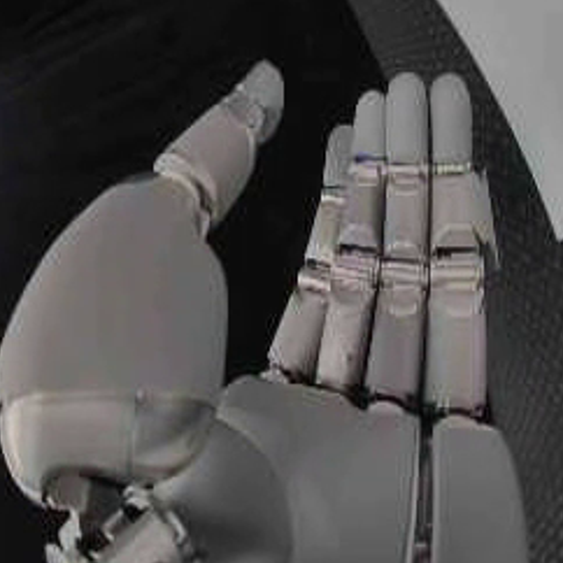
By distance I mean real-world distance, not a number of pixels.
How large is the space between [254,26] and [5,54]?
1441 millimetres

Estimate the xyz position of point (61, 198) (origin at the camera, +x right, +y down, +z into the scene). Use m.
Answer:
(-0.680, -0.180, 0.819)

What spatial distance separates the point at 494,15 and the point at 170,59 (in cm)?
96.0

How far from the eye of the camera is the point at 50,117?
901mm

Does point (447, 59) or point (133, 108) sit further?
point (133, 108)

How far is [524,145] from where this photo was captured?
15.3 cm

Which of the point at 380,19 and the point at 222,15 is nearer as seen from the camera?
the point at 380,19

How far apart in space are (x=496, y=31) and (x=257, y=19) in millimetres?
882

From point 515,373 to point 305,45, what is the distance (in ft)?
2.713

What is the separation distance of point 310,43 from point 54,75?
40.37 inches

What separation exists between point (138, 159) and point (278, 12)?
55.6 cm

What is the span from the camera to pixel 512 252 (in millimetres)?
198

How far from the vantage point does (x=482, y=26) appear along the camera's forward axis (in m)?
0.151

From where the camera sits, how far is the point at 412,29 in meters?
0.240

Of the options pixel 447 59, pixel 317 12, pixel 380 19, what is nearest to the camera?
pixel 447 59

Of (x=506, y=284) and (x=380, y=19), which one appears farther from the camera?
(x=380, y=19)

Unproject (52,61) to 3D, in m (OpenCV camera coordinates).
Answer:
(-0.972, -0.706, 0.970)

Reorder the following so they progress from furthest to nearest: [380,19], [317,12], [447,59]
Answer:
[317,12]
[380,19]
[447,59]

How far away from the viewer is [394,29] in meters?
0.278

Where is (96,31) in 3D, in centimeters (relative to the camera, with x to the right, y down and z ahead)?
(-74.0, -77.6, 95.1)

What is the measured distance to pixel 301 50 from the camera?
78.5 centimetres

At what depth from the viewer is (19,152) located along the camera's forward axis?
0.899 metres

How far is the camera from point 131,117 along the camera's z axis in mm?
829
